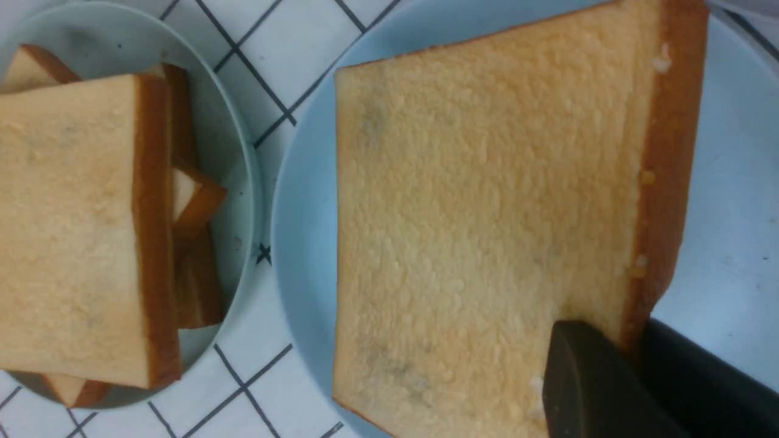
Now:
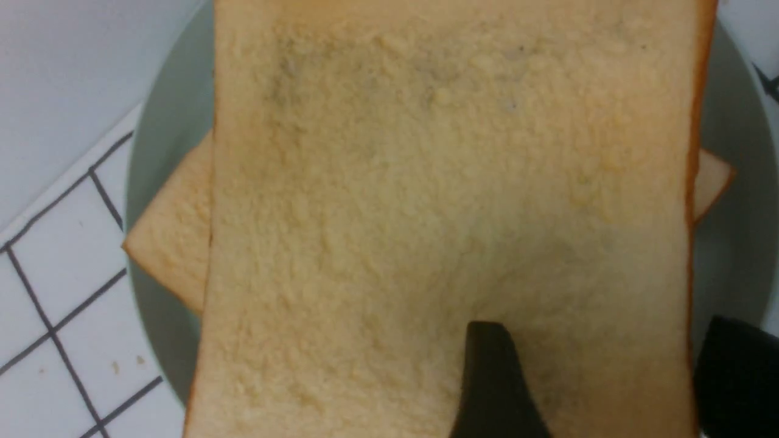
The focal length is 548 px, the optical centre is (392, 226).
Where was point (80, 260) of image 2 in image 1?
out of view
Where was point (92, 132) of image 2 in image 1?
out of view
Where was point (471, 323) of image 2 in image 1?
on the gripper
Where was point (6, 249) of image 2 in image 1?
out of view
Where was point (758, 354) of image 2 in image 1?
on the gripper
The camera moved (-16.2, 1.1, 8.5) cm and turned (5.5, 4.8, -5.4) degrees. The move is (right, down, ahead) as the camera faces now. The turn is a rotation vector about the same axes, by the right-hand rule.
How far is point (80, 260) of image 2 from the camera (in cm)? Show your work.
In image 1: out of view, so can't triangulate
Estimated depth ≈ 20.4 cm
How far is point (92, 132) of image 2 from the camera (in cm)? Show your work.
In image 1: out of view, so can't triangulate
Estimated depth ≈ 21.0 cm
